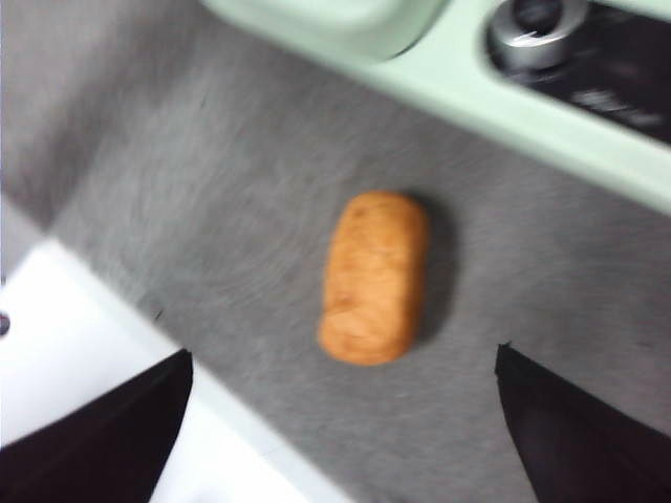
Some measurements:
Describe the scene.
A rounded, oblong orange-brown object lies on a dark grey surface. A pale green item with a dark panel and a metallic round part is at the top, and a white object is at the lower left. Two dark gripper fingers reach in from the bottom of the view.
Which one is closer to the lens, the spot at pixel (554, 264) or the spot at pixel (110, 248), in this image?
spot at pixel (554, 264)
Pick the farther one: the potato at (374, 280) or the spot at pixel (477, 137).
spot at pixel (477, 137)
What distance is there between the potato at (374, 280) and the spot at pixel (340, 268) in m? Roughly is fine. Just the number.
0.02
Compare the depth of the spot at pixel (340, 268) and the spot at pixel (615, 437); which is closer to the camera?
spot at pixel (615, 437)
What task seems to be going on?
Possibly picking up an object
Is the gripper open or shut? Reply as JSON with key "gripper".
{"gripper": "open"}
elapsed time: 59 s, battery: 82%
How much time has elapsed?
59 seconds have elapsed.
